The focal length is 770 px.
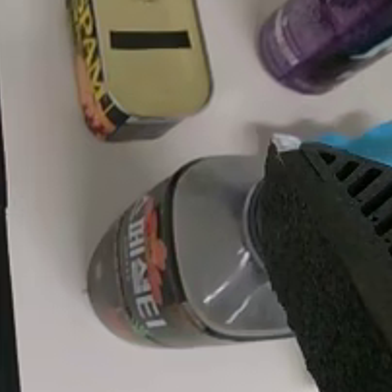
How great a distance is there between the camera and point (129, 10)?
374 mm

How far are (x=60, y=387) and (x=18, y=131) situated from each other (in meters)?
0.127

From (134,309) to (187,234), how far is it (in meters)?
0.059

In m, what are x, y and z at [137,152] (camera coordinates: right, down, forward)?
(-0.032, -0.023, 0.408)

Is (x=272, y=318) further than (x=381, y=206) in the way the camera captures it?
Yes

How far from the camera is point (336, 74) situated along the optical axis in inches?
16.98

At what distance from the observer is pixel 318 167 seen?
0.111 m

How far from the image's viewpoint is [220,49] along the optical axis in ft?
1.464

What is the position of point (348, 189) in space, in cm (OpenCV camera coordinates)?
(2.0, -0.1, 10.8)

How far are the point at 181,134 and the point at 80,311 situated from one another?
112 mm

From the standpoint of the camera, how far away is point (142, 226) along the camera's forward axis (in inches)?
11.91

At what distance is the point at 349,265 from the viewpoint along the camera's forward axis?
0.303ft

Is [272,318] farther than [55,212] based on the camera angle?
No

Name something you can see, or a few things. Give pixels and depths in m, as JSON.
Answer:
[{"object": "yellow tin", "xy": [146, 34], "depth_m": 0.375}]

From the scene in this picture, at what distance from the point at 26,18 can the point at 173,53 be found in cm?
8.7

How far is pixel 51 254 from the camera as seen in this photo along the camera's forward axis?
375 mm

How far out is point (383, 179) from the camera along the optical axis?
0.107m

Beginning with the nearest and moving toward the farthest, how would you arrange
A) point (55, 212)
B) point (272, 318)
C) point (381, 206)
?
point (381, 206) < point (272, 318) < point (55, 212)
